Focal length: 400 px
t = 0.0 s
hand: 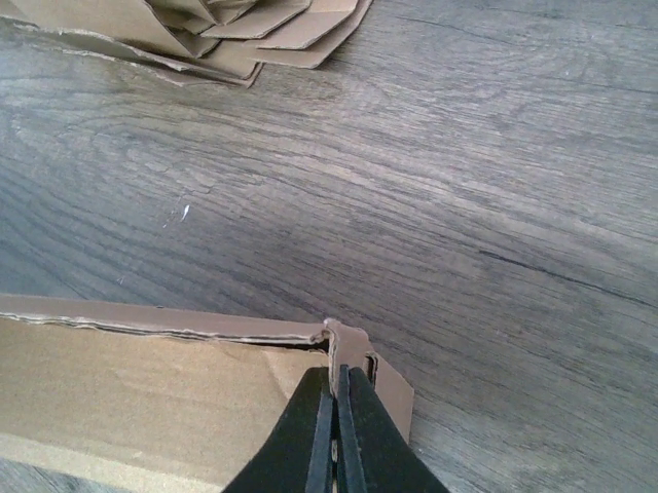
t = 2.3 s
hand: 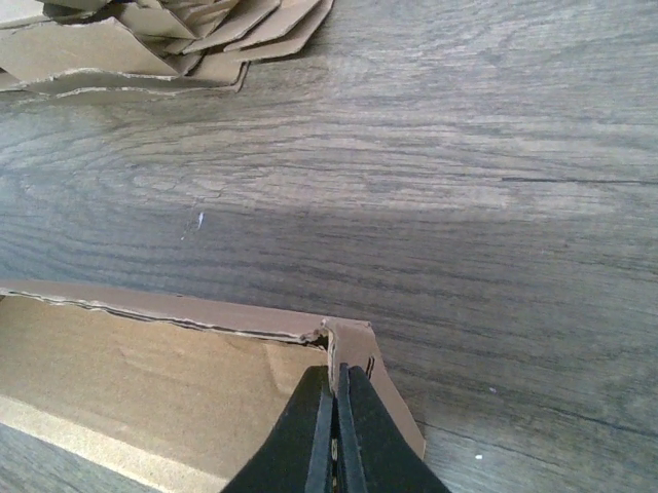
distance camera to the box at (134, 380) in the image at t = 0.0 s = 12.5 centimeters.
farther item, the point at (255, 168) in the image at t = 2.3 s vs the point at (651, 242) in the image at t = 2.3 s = The point at (255, 168) in the image at t = 2.3 s.
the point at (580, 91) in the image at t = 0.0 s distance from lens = 22.0 centimeters.
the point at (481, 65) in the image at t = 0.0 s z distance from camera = 24.4 centimeters.
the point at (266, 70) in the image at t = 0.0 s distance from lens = 29.5 centimeters.
